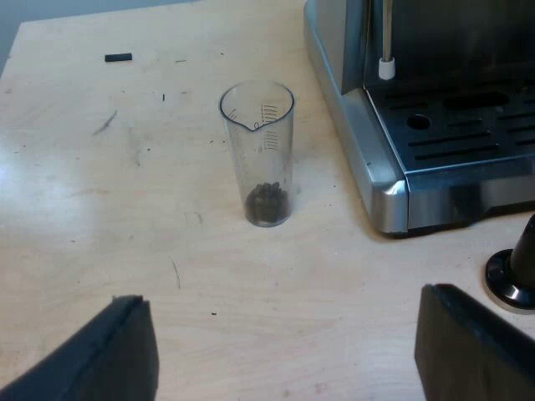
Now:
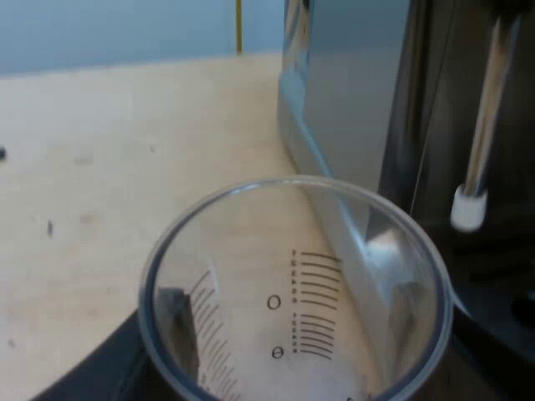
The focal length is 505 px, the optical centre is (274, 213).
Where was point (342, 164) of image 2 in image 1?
[331, 53]
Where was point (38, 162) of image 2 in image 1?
[152, 61]
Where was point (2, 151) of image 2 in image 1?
[130, 55]
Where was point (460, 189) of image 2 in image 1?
[381, 58]
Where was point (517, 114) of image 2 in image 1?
[418, 18]
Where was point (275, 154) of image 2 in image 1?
[301, 58]
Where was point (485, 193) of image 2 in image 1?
[393, 59]
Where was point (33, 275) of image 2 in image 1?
[156, 120]
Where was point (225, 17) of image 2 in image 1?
out of view
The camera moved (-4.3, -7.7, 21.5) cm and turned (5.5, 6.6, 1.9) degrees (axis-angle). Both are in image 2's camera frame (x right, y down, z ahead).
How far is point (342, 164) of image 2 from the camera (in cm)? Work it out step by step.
Same point in image 1: (331, 53)
Lens distortion: small
Corrected for the turn = (331, 53) rotated by (-5.5, -6.6, -1.9) degrees = (267, 105)
Parallax in x = 267 - 342 = -75 px
Pixels from centre = 267 - 274 = -7 px
Depth = (focal length * move right - pixels from centre * move ahead) / parallax = (505 * (-4.3) - (-7) * 21.5) / (-75) = (-2171.5 - (-150.5)) / (-75) = -2021 / (-75) = 26.9 cm
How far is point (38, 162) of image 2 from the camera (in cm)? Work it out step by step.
Same point in image 1: (152, 61)
Lens distortion: small
Corrected for the turn = (152, 61) rotated by (-5.5, -6.6, -1.9) degrees = (88, 113)
Parallax in x = 88 - 38 = 50 px
Pixels from centre = 88 - 274 = -186 px
Depth = (focal length * move right - pixels from centre * move ahead) / parallax = (505 * (-4.3) - (-186) * 21.5) / 50 = (-2171.5 - (-3999)) / 50 = 1827.5 / 50 = 36.5 cm
